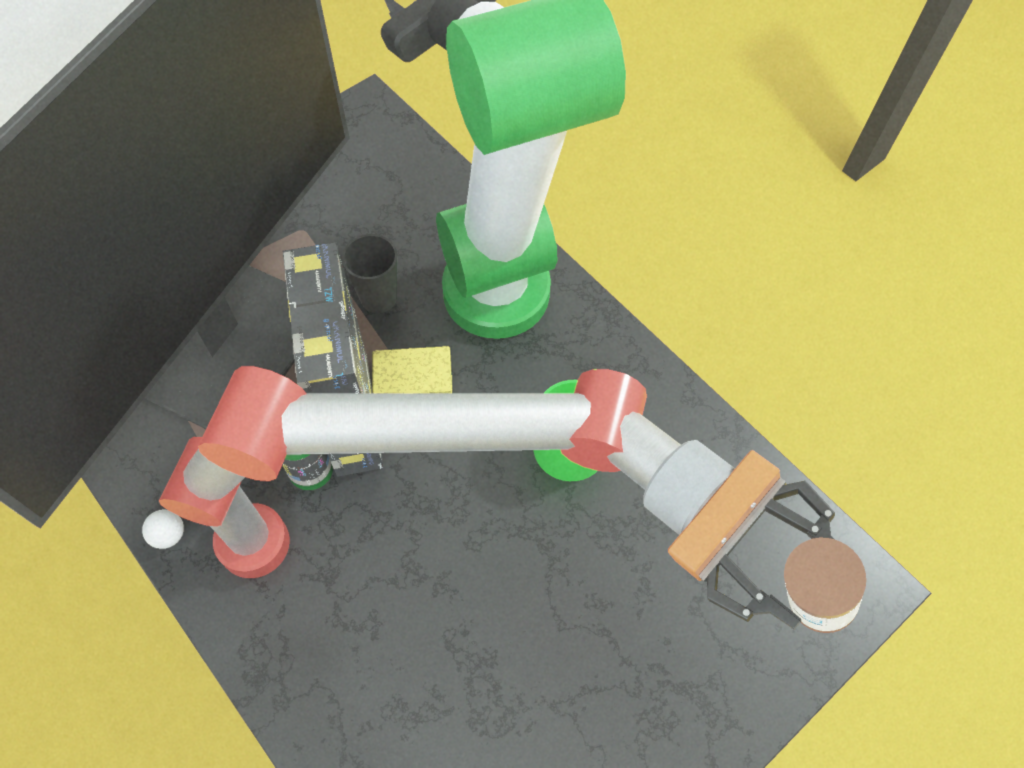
[request] Order the sponge seen at (412, 370) and the box seen at (327, 336) by distance to the camera: which is closest?
[reply] box
[request] The spot at pixel (170, 443) and the bottle seen at (824, 584): which one is nearer to the camera?
[reply] bottle seen at (824, 584)
[request] Need depth of the spot at pixel (453, 254) from the camera. Answer in centimetres. A rough figure will do. Leave out the unit.
[reply] 104
[request] Please tell me the depth of the ball seen at (162, 529) as seen from the camera. Answer in centimetres. A rough figure will do. Leave out the unit.
[reply] 97
[request] Which of the spot at pixel (426, 250) and the spot at pixel (485, 164) is at the greater distance from the camera?
[reply] spot at pixel (426, 250)
